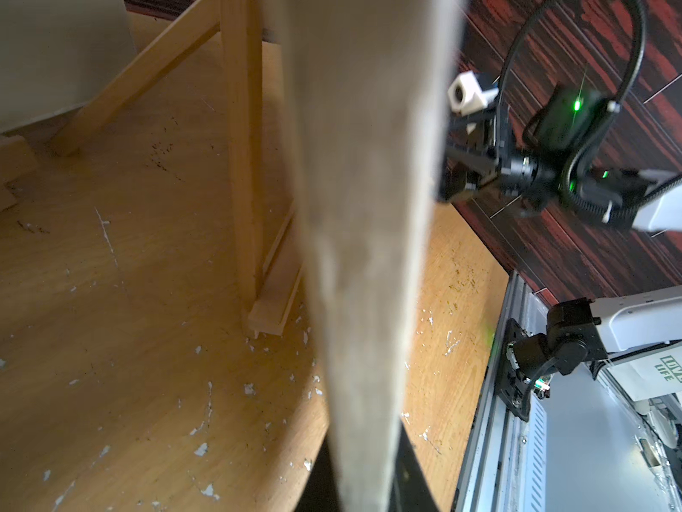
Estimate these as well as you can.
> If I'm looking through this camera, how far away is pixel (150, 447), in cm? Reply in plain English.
The distance from the camera to pixel (150, 447) is 20.4cm.
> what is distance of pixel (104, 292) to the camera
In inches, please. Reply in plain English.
Pixel (104, 292) has a depth from the camera of 9.2in.
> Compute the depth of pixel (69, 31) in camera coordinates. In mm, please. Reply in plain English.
Pixel (69, 31) lies at roughly 224mm from the camera.
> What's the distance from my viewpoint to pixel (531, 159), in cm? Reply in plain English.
The estimated depth of pixel (531, 159) from the camera is 32.8cm.
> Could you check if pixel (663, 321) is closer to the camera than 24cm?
no
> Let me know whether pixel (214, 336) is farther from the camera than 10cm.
yes
